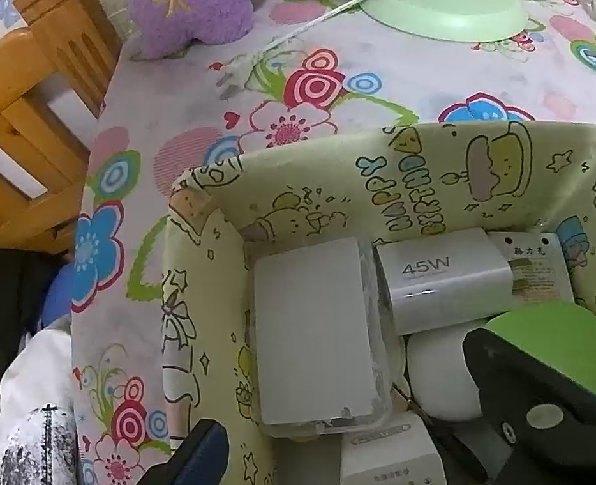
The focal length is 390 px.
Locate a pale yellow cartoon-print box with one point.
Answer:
(503, 161)

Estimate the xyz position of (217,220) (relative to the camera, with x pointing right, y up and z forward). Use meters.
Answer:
(-0.033, 0.010, 0.159)

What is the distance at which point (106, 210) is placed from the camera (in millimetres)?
283

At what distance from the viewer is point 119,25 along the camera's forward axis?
392 millimetres

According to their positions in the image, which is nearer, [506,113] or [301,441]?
[301,441]

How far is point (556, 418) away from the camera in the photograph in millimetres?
53

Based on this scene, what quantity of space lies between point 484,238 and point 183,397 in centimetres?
15.0

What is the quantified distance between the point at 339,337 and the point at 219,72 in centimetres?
27.6

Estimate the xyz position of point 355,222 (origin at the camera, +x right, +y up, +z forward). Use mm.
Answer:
(26, 9, 179)

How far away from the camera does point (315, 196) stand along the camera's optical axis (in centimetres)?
16.2

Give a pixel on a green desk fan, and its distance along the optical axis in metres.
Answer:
[446, 7], 0.302 metres

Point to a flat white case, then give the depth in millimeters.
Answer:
(315,330), 157 millimeters

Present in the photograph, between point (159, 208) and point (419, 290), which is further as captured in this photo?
point (159, 208)

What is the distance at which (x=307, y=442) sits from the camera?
17.8 cm

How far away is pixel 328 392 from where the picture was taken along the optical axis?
145mm

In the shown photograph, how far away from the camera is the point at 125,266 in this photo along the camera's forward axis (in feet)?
0.838

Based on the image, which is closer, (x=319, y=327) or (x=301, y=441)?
(x=319, y=327)

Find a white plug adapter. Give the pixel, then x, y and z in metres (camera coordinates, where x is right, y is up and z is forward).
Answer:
(395,477), at (0.033, -0.085, 0.121)

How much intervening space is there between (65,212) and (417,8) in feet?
2.007

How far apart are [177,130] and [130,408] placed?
20.9 cm

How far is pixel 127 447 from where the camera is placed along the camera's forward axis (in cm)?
20.0
